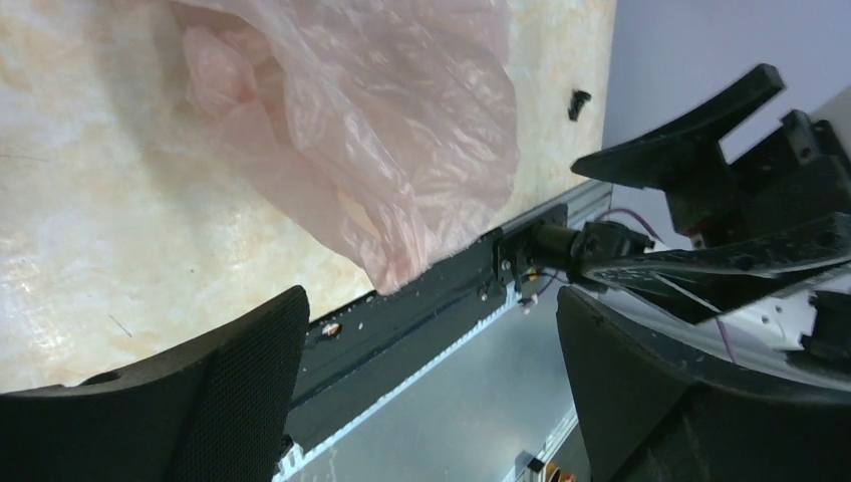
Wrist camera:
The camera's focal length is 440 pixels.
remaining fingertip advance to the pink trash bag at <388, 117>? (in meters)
Around 0.131 meters forward.
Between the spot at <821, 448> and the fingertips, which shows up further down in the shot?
The spot at <821, 448> is further down in the shot.
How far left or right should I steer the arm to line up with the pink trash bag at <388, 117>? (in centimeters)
Around 2.5 centimeters to the left.
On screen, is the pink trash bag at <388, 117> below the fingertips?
No.
